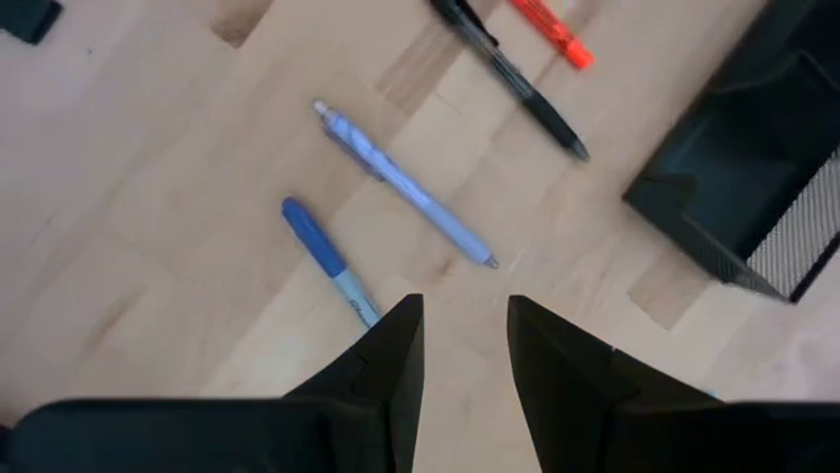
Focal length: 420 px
> To tap the pale blue pen at pixel (339, 126) on the edge nearest to the gripper, which edge should the gripper aim for, right or left as seen by the camera?
right
> If image x increased to the left instead, would the x of the orange-red pen at pixel (570, 40) minus the x of the pale blue pen at pixel (339, 126) be negative or positive?
negative
